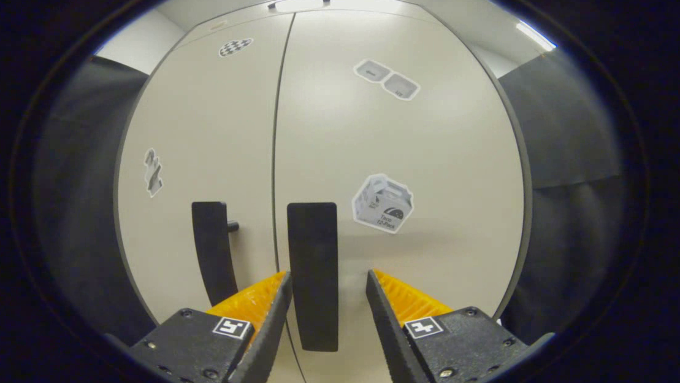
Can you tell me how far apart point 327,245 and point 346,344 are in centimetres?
12.3

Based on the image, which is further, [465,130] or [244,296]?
[465,130]

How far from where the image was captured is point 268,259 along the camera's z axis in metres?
0.131

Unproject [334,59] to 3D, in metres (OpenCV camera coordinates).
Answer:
(-0.002, -0.141, 0.146)

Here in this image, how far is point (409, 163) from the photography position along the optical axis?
0.458 feet

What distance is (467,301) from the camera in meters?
0.130

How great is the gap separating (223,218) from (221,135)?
0.086 metres

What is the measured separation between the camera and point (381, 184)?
0.138 metres

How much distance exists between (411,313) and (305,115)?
0.160 meters

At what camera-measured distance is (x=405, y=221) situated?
136 millimetres

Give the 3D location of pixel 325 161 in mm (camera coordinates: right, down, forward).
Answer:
(-10, -24, 138)

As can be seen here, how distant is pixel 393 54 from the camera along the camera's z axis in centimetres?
14.8

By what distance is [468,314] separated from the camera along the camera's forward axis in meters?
0.054

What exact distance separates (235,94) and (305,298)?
0.196 metres

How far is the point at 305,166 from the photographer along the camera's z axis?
0.137 meters

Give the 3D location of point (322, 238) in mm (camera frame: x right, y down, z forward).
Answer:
(-10, 30, 107)

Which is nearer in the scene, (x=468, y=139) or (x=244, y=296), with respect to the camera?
(x=244, y=296)

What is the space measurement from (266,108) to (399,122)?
0.354 ft

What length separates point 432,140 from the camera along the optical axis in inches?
5.58

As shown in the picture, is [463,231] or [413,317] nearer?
[413,317]
